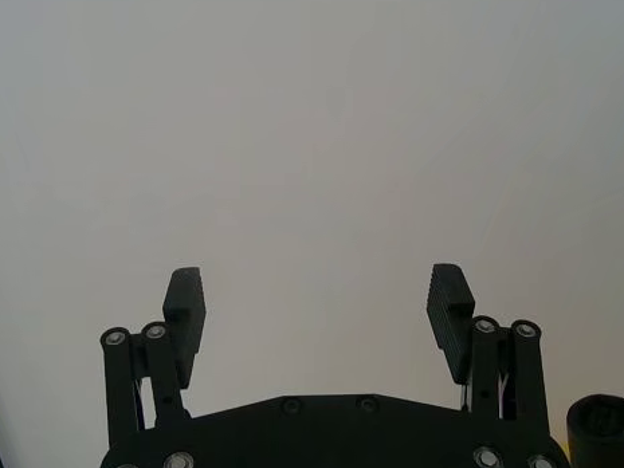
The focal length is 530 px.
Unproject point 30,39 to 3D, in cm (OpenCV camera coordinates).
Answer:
(-23.2, -16.0, 42.7)

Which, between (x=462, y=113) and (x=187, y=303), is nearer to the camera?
(x=187, y=303)

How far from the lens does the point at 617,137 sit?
1.369 ft

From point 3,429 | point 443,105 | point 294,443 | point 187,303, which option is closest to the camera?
point 294,443

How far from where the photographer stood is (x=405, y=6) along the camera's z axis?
40.1cm

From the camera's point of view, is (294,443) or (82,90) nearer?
(294,443)

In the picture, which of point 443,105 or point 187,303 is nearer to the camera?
point 187,303

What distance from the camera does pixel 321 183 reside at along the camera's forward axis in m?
0.445

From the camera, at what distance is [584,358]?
1.530 feet

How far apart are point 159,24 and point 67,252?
0.218 m

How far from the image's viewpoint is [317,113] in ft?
1.406

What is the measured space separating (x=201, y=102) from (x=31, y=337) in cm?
28.1

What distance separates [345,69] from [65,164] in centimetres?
25.4

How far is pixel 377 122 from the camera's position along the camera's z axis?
16.82 inches

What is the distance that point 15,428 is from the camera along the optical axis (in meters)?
0.519

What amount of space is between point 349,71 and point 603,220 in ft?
0.798

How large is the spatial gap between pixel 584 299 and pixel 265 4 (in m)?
0.361

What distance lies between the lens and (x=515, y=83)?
41.0cm

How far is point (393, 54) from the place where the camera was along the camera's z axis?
1.350ft

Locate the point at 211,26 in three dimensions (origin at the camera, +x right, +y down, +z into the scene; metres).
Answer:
(-0.080, -0.165, 0.415)

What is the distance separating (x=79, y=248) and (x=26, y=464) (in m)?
0.239

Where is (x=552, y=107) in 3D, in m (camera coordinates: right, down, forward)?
(0.188, -0.099, 0.414)

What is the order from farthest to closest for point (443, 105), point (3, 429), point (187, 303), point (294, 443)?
point (3, 429) → point (443, 105) → point (187, 303) → point (294, 443)
